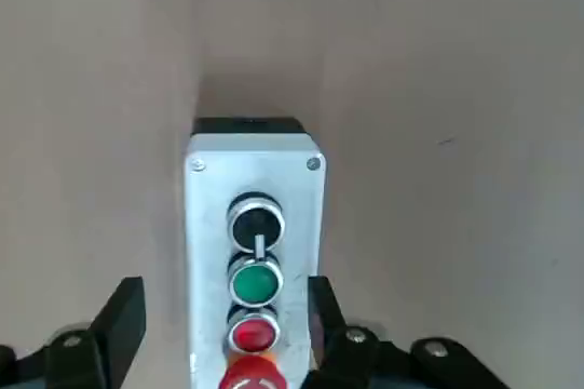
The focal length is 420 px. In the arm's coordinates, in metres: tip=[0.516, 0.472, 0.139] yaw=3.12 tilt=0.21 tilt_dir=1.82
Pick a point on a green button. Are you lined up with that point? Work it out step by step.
Green button: pixel (256, 283)
Where the gripper would land: (228, 224)
Error right in the image ≈ 0.014 m
Error up in the image ≈ -0.034 m
Image right, in the arm's axes = (cos(yaw), sin(yaw)) = (cos(3.12), sin(3.12)) = (-1.000, 0.022)
Image up, in the arm's axes = (-sin(yaw), cos(yaw)) = (-0.022, -1.000)
Move = error right × image right + error up × image up = 0.014 × (-1.000, 0.022) + (-0.034) × (-0.022, -1.000) = (-0.013, 0.034) m
Goal = tip + move = (0.516, 0.472) + (-0.013, 0.034) = (0.503, 0.506) m
Length of the move = √((-0.013)² + 0.034²) = 0.036 m
Lined up (within 0.02 m)? 0.036 ≥ 0.02, so no
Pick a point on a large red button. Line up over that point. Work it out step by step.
Large red button: pixel (254, 378)
Where the gripper would land: (228, 224)
Error right in the image ≈ 0.011 m
Error up in the image ≈ -0.086 m
Image right, in the arm's axes = (cos(yaw), sin(yaw)) = (cos(3.12), sin(3.12)) = (-1.000, 0.022)
Image up, in the arm's axes = (-sin(yaw), cos(yaw)) = (-0.022, -1.000)
Move = error right × image right + error up × image up = 0.011 × (-1.000, 0.022) + (-0.086) × (-0.022, -1.000) = (-0.009, 0.086) m
Goal = tip + move = (0.516, 0.472) + (-0.009, 0.086) = (0.507, 0.558) m
Length of the move = √((-0.009)² + 0.086²) = 0.086 m
Already lined up (within 0.02 m)? 0.086 ≥ 0.02, so no
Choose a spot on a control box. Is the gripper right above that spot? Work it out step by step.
Control box: pixel (254, 172)
Where the gripper would land: (228, 224)
Error right in the image ≈ 0.014 m
Error up in the image ≈ 0.022 m
Image right, in the arm's axes = (cos(yaw), sin(yaw)) = (cos(3.12), sin(3.12)) = (-1.000, 0.022)
Image up, in the arm's axes = (-sin(yaw), cos(yaw)) = (-0.022, -1.000)
Move = error right × image right + error up × image up = 0.014 × (-1.000, 0.022) + 0.022 × (-0.022, -1.000) = (-0.014, -0.022) m
Goal = tip + move = (0.516, 0.472) + (-0.014, -0.022) = (0.502, 0.450) m
Length of the move = √((-0.014)² + (-0.022)²) = 0.026 m
Lined up (within 0.02 m)? 0.026 ≥ 0.02, so no
